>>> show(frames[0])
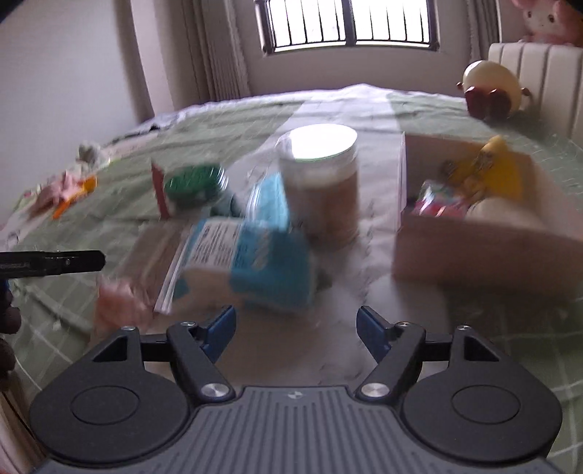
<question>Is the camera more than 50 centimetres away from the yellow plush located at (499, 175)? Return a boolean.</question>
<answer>False</answer>
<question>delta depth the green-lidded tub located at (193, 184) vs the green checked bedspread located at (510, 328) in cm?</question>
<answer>Approximately 9.8 centimetres</answer>
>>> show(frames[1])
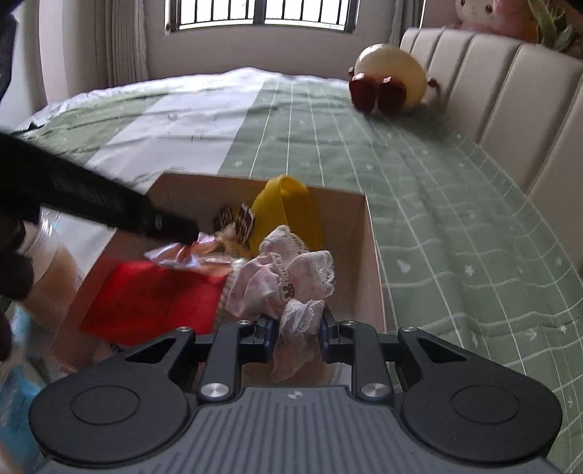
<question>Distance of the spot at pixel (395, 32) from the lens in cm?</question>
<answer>Approximately 130.0 centimetres</answer>
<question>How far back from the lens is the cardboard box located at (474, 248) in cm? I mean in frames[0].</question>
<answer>Approximately 17.0 centimetres</answer>
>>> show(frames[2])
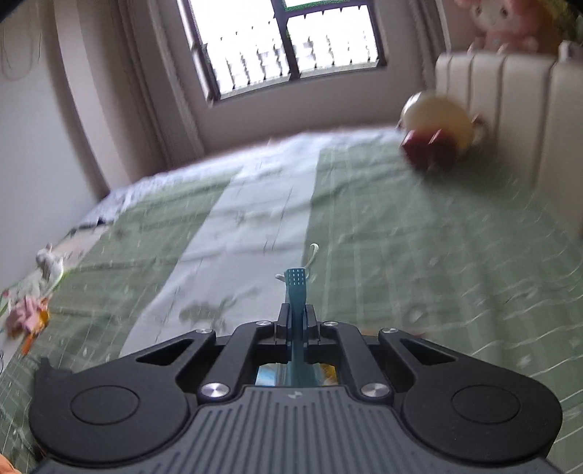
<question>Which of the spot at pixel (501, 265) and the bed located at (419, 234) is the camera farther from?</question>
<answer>The bed located at (419, 234)</answer>
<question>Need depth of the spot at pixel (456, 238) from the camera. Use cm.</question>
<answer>Approximately 41.4 centimetres</answer>
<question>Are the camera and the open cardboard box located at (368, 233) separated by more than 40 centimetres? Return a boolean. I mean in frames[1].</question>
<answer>False</answer>
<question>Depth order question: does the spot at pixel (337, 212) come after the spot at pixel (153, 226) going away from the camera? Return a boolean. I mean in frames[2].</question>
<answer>False</answer>
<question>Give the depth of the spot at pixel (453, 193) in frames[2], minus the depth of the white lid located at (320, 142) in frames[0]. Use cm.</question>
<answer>30.1 centimetres</answer>
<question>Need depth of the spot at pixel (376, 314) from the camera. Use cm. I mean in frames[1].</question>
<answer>Approximately 15.4 centimetres</answer>
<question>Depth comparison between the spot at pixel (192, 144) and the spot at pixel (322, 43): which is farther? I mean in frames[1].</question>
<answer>The spot at pixel (322, 43)</answer>
